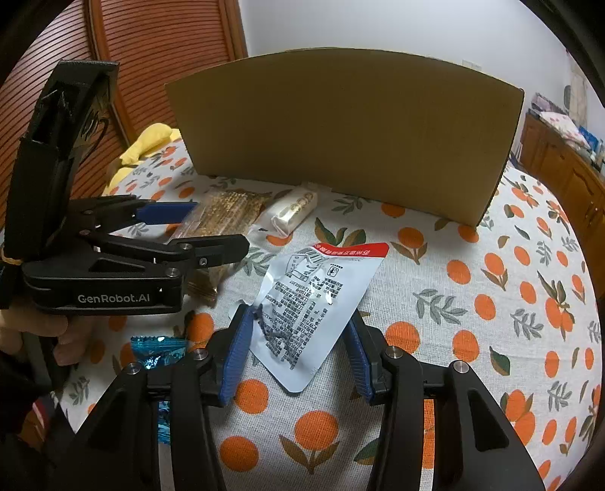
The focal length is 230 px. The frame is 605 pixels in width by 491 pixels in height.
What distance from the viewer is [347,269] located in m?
0.11

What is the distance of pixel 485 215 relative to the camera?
161 mm

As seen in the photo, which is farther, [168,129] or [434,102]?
[168,129]

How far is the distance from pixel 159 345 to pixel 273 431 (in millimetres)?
81

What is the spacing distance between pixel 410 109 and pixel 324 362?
155mm

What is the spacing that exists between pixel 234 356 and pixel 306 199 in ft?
0.41

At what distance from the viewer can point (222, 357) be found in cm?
7.6

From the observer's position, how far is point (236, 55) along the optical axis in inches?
34.04

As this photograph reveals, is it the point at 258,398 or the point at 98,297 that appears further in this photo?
the point at 258,398

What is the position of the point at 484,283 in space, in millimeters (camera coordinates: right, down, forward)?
(129, 23, 120)

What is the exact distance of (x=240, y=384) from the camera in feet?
0.34

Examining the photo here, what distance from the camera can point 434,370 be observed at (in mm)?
66

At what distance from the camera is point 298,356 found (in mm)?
101

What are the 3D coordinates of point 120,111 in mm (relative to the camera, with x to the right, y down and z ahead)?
(-587, -463, 504)

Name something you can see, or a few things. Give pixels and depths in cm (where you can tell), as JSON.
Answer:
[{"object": "reddish slatted wooden door", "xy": [158, 56]}, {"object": "white pouch", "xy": [313, 298], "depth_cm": 10.6}, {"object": "yellow cushion", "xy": [151, 141], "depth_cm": 51.3}]

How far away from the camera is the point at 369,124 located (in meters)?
0.13

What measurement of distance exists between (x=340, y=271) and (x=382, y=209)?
95 mm

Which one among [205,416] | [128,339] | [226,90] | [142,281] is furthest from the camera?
[226,90]
